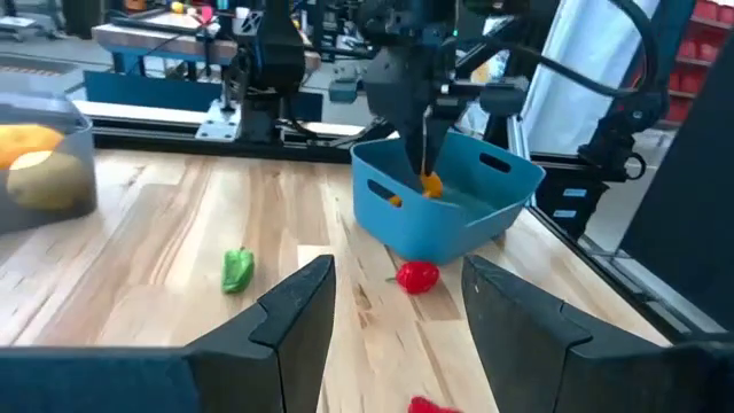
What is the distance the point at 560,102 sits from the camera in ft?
8.359

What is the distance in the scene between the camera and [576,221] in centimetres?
67.0

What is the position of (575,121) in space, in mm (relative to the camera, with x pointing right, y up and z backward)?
(1387, 597, -2489)

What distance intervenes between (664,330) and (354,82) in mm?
362

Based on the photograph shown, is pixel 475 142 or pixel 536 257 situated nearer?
pixel 536 257

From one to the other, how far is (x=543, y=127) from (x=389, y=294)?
273.8 cm

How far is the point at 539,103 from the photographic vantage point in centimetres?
265.5

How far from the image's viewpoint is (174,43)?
4.309 ft

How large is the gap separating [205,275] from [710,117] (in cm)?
213.4

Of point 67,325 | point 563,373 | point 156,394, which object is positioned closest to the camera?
point 156,394

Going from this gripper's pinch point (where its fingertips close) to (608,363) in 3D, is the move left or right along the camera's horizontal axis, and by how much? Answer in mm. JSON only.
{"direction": "right", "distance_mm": 23}

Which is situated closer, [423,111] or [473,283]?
[473,283]

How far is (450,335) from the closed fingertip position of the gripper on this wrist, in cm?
20.2

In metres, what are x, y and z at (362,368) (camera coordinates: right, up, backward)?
(-0.004, -0.107, -0.250)

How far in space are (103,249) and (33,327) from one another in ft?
0.278

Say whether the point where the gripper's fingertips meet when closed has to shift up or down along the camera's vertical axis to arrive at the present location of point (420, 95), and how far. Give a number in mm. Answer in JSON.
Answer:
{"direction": "up", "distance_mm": 116}

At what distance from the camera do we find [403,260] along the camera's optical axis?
36.2cm

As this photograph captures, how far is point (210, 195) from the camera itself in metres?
0.413

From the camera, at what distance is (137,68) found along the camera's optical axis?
4.353ft

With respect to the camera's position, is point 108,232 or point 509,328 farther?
point 108,232

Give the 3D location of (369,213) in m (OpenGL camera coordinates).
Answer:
(0.000, -0.004, -0.372)

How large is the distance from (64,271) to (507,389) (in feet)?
1.099

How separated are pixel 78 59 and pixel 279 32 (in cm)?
463.4

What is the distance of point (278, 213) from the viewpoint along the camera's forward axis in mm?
401

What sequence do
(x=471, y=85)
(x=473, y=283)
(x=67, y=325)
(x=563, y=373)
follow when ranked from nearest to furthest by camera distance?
(x=563, y=373) < (x=473, y=283) < (x=67, y=325) < (x=471, y=85)

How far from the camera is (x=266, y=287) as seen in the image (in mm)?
303

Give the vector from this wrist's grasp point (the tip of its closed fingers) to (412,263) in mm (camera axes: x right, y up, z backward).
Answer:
(27, -28, -215)
